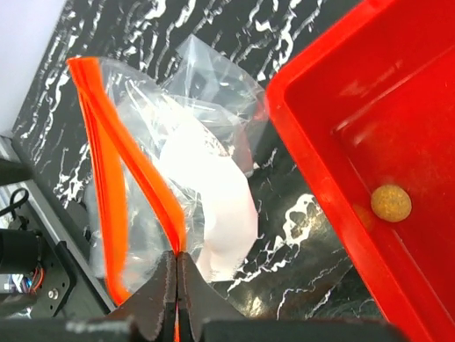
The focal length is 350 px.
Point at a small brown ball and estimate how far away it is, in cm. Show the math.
Location: (391, 202)
Edge pixels: (391, 185), (391, 221)
Span in pixels = 221 - 185 = 36 px
Actual span ≈ 2.3 cm
Distance = focal length × actual span / span in pixels = 350 × 2.3 / 36 = 22.4 cm
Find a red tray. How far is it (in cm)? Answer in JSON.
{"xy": [364, 107], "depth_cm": 24.4}
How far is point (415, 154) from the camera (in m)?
0.223
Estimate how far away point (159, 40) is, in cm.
40.5
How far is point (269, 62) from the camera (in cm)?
30.7
